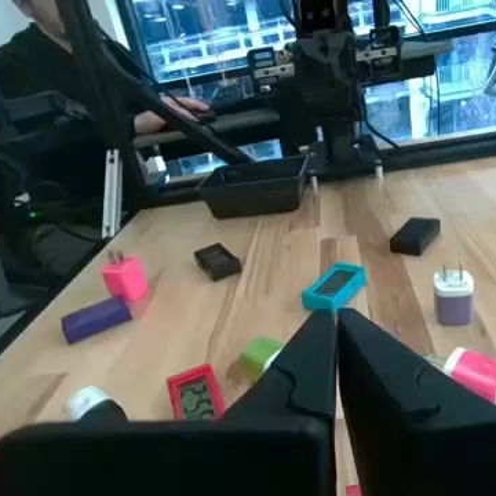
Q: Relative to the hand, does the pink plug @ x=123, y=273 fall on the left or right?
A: left
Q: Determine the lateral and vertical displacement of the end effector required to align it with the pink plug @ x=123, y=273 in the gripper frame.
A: left 20.0cm and down 13.7cm
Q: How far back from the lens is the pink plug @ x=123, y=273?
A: 47.4cm
